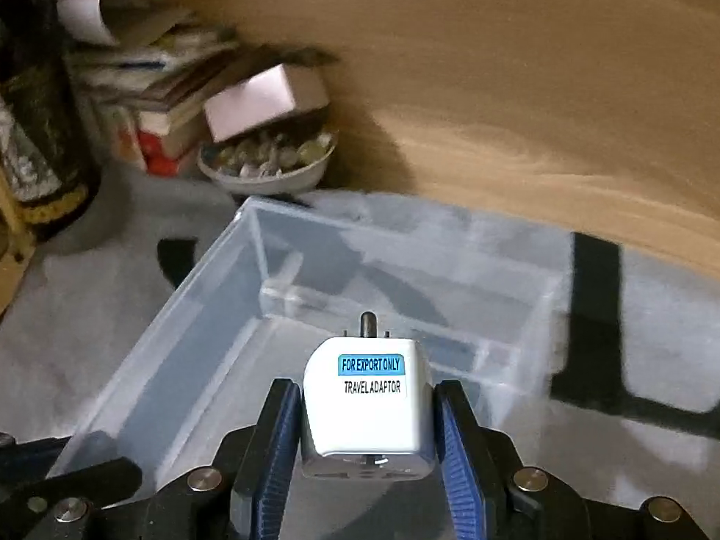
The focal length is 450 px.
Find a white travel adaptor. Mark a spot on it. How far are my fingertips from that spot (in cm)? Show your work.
Where the fingertips would meet: at (366, 409), depth ≈ 12.9 cm
White travel adaptor: at (364, 408), depth ≈ 9.6 cm
Forward = object depth - fingertip depth = 9.6 - 12.9 = -3.3 cm
Right of the fingertips ≈ -0.1 cm
Down from the fingertips ≈ -1.0 cm
Straight-line distance = √(forward² + right² + down²) = √((-3.3)² + (-0.1)² + (-1.0)²) = 3.4 cm
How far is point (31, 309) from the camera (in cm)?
26.6
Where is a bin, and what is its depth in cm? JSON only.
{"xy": [396, 253], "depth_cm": 21.8}
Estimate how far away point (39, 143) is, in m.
0.236
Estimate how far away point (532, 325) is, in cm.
21.0
